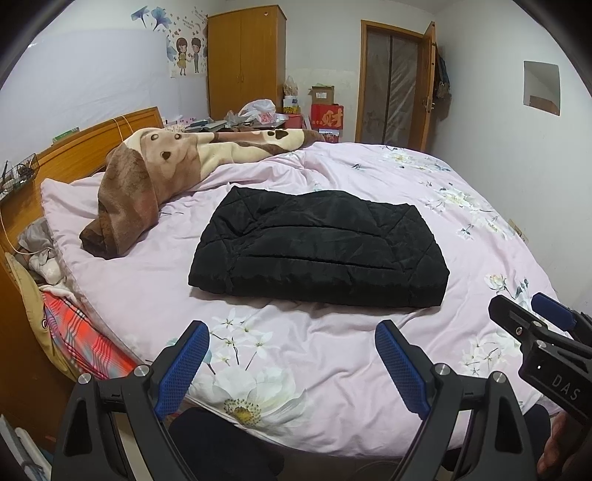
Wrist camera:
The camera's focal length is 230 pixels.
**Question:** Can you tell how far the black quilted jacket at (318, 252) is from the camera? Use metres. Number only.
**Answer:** 0.382

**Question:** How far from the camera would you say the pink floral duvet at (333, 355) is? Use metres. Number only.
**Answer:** 0.326

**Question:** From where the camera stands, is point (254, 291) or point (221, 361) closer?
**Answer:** point (221, 361)

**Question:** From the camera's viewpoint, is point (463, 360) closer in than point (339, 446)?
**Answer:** No

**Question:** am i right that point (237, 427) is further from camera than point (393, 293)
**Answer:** No

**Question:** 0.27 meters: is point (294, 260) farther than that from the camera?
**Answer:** Yes

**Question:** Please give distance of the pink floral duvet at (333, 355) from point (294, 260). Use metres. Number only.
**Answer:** 0.167

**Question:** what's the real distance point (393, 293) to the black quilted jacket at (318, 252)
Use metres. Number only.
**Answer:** 0.147

